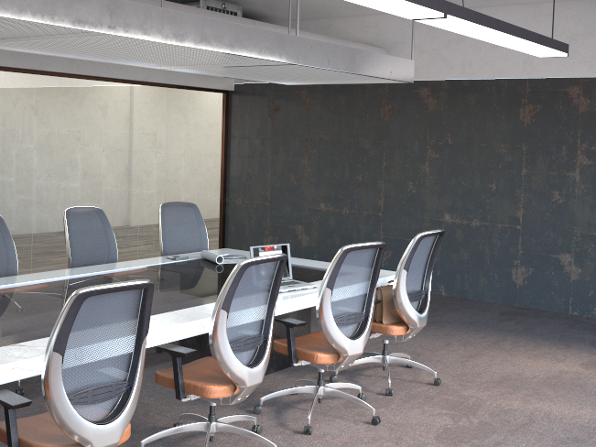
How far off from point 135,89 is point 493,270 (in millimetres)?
4866

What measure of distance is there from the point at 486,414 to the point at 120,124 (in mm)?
6224

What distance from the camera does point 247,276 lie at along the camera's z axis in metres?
4.34

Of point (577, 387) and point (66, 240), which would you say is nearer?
point (577, 387)

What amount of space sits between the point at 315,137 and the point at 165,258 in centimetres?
426

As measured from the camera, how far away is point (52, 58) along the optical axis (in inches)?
353

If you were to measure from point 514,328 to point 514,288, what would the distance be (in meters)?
1.19

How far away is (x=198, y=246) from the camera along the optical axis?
7.52 m

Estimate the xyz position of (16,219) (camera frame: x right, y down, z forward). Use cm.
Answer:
(-306, -5, 895)

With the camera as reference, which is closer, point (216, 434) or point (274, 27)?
point (216, 434)

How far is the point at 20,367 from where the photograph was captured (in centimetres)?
368

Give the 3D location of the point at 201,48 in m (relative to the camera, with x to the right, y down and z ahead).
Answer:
(-0.57, -1.05, 4.82)

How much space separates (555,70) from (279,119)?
12.5 feet

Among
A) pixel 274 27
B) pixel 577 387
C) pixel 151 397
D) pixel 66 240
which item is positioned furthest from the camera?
pixel 274 27

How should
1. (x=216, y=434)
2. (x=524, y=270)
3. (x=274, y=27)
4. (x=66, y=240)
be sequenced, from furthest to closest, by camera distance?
(x=524, y=270) > (x=274, y=27) > (x=66, y=240) > (x=216, y=434)

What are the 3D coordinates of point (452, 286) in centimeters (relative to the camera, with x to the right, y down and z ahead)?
(182, 74, 955)

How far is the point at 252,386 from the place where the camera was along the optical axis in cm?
441

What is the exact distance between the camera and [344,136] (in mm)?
10322

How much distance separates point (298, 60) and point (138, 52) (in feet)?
3.56

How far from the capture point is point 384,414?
211 inches

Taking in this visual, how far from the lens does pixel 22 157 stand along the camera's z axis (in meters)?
8.92

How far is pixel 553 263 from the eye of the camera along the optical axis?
347 inches

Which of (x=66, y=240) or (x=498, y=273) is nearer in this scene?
(x=66, y=240)
